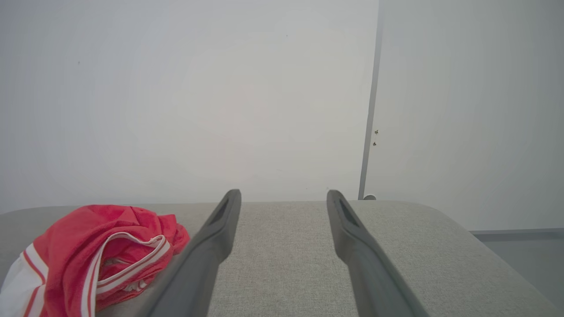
Checking the garment @ column 88, row 251 against point column 154, row 221, the one with less depth is the garment @ column 88, row 251.
Checking point column 272, row 111 against point column 117, row 300, the one with less depth is point column 117, row 300.
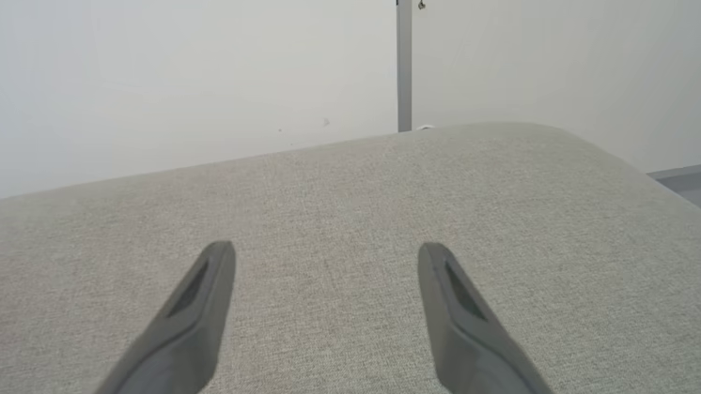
Checking point column 175, row 380 against point column 58, row 263, the one with less depth is point column 175, row 380.
Checking point column 537, row 294 against point column 107, row 103, the one with less depth is point column 537, row 294.
